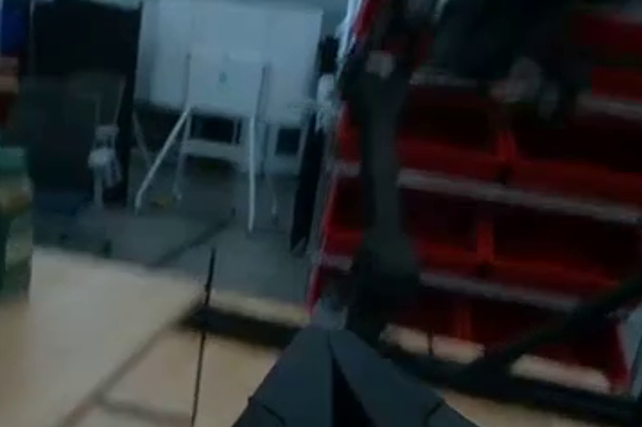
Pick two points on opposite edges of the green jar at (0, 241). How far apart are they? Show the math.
Real size ~ 10.8 cm
Opposite edges: (0, 148), (0, 298)
Size in the image = 298 - 148 = 150 px
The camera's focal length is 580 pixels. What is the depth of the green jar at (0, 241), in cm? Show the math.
Depth = focal length * real size / size in the image = 580 * 10.8 / 150 = 41.8 cm
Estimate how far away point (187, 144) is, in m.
5.161
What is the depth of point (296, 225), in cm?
457.2
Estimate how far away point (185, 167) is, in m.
5.193
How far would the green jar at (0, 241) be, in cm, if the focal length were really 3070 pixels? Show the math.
Depth = focal length * real size / size in the image = 3070 * 10.8 / 150 = 221.0 cm
